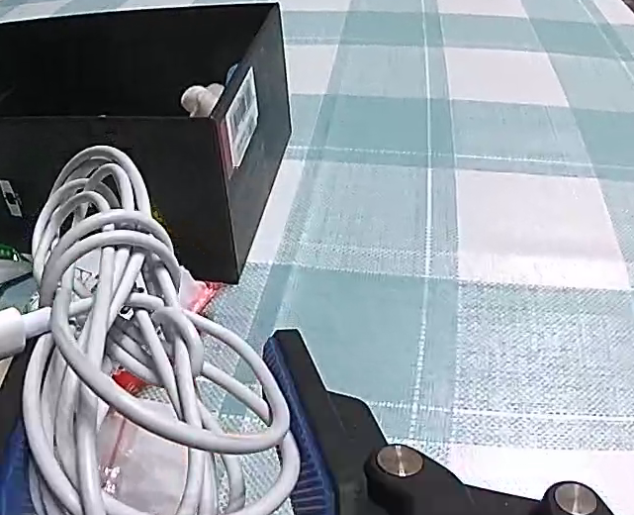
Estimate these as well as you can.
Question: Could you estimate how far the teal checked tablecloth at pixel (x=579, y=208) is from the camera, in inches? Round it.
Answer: ~11 in.

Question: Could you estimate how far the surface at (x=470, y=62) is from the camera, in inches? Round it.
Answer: ~16 in.

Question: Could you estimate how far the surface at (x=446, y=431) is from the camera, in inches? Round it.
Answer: ~8 in.

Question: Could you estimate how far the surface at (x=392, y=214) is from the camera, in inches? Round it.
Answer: ~11 in.

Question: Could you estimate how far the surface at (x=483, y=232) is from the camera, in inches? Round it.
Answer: ~10 in.

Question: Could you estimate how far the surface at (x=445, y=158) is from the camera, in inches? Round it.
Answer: ~12 in.

